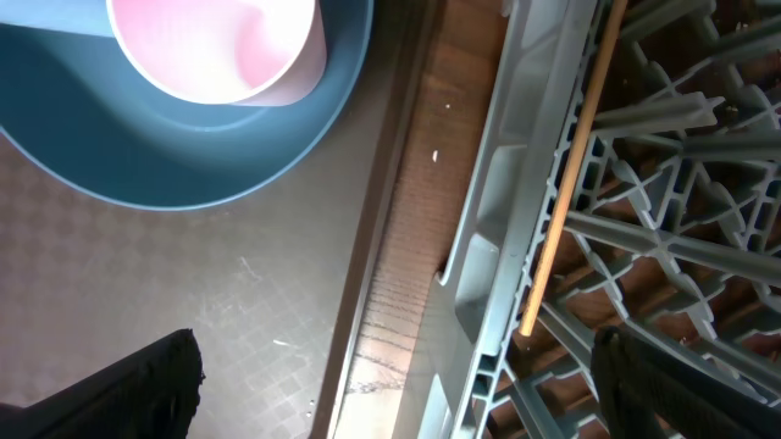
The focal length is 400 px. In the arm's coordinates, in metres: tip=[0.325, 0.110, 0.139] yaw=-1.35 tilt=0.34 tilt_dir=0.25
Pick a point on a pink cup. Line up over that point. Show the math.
Pink cup: pixel (221, 50)
Where the gripper would land: (391, 253)
Error right in the image ≈ -0.087 m
Error up in the image ≈ 0.111 m
Image right, in the arm's axes = (cos(yaw), sin(yaw)) = (cos(-1.35), sin(-1.35)) = (0.219, -0.976)
Image up, in the arm's axes = (-sin(yaw), cos(yaw)) = (0.976, 0.219)
Move = error right × image right + error up × image up = -0.087 × (0.219, -0.976) + 0.111 × (0.976, 0.219) = (0.089, 0.109) m
Target = tip + move = (0.325, 0.110) + (0.089, 0.109) = (0.414, 0.219) m
Distance to move = √(0.089² + 0.109²) = 0.141 m
Already lined up (within 0.02 m)? 0.141 ≥ 0.02, so no
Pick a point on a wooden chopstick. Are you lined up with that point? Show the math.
Wooden chopstick: pixel (574, 165)
Where the gripper would land: (391, 253)
Error right in the image ≈ 0.098 m
Error up in the image ≈ 0.053 m
Image right, in the arm's axes = (cos(yaw), sin(yaw)) = (cos(-1.35), sin(-1.35)) = (0.219, -0.976)
Image up, in the arm's axes = (-sin(yaw), cos(yaw)) = (0.976, 0.219)
Move = error right × image right + error up × image up = 0.098 × (0.219, -0.976) + 0.053 × (0.976, 0.219) = (0.073, -0.084) m
Target = tip + move = (0.325, 0.110) + (0.073, -0.084) = (0.398, 0.026) m
Distance to move = √(0.073² + (-0.084)²) = 0.111 m
Lined up (within 0.02 m)? 0.111 ≥ 0.02, so no
